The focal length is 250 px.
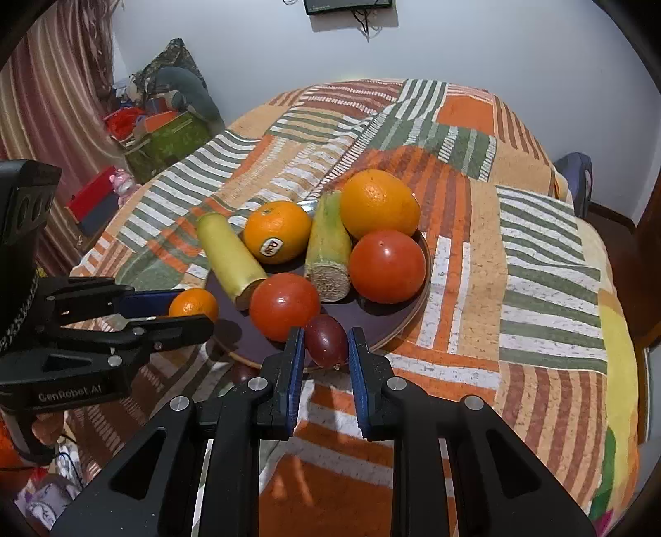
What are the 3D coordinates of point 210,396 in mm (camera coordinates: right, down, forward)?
(-79, 86, 153)

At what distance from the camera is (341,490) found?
0.343 ft

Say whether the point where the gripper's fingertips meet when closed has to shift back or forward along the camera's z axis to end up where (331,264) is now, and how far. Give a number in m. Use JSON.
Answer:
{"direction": "forward", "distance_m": 0.041}

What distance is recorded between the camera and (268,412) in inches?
2.70

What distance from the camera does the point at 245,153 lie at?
0.41 meters

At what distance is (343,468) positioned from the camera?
11.4 centimetres

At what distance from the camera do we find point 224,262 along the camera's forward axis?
0.647 ft

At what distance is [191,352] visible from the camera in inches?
7.24

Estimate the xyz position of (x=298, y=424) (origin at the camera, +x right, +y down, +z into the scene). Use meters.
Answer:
(-0.015, 0.091, 0.136)

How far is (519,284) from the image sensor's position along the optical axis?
0.16 metres

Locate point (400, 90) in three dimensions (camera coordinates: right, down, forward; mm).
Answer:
(178, -419, 453)

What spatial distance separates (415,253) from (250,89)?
153.1 centimetres

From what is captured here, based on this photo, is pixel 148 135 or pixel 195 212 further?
pixel 148 135

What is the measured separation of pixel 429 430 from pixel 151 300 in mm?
173

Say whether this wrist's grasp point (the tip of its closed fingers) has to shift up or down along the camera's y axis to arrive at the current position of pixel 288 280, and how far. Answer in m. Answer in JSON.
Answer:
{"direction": "up", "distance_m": 0.032}

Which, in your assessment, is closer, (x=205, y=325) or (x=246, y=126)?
(x=205, y=325)

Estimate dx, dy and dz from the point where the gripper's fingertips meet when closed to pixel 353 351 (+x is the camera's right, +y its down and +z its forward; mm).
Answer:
(12, -5, -28)

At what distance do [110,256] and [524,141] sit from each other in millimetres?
763

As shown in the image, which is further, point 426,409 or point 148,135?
point 148,135

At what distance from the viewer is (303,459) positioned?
0.393ft

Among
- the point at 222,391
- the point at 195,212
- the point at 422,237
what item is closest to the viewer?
the point at 222,391

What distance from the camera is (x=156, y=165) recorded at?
46.42 inches

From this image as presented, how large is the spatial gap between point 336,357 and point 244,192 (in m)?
0.30

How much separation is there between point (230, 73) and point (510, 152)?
151.0cm

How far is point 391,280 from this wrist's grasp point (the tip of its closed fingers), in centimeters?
5.5

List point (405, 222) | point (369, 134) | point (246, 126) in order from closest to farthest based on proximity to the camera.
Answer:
point (405, 222)
point (369, 134)
point (246, 126)

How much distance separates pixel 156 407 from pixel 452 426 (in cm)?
19.5
